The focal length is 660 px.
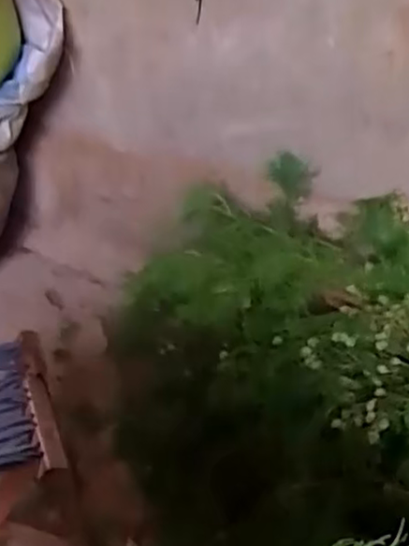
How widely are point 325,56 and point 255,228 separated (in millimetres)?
323

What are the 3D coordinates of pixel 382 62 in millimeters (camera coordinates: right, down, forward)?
(271, -315, 1058)

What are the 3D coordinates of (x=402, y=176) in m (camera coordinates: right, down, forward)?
(0.356, -0.169, 1.216)

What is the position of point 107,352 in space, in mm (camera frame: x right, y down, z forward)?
(-180, 149, 1226)

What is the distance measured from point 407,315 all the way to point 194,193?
1.370 ft

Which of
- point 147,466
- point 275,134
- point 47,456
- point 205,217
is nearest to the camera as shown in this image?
point 47,456

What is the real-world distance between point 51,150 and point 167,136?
24.3 centimetres

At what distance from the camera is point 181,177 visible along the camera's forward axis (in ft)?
4.145

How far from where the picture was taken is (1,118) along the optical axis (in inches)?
46.20

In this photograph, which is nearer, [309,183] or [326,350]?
[326,350]

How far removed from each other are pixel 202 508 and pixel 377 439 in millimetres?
281

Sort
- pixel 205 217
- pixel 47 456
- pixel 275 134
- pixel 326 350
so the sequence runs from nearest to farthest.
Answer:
1. pixel 47 456
2. pixel 326 350
3. pixel 205 217
4. pixel 275 134

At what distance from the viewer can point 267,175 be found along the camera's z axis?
121.2 cm

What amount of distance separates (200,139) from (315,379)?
66.3 centimetres

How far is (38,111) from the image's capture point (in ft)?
4.616

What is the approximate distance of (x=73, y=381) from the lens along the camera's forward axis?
1.187m

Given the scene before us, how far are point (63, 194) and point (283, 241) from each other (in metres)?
0.581

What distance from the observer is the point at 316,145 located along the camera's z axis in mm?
1240

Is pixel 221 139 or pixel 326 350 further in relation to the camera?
pixel 221 139

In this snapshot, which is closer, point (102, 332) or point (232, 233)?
point (232, 233)

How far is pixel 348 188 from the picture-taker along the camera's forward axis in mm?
1279

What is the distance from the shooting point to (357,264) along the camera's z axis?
100.0 cm

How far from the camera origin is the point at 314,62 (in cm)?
112.6
